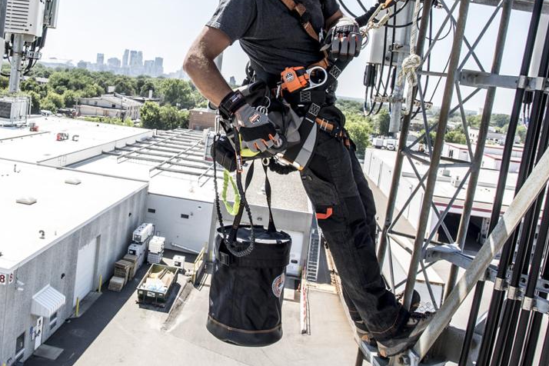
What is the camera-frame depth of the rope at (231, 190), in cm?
374.6
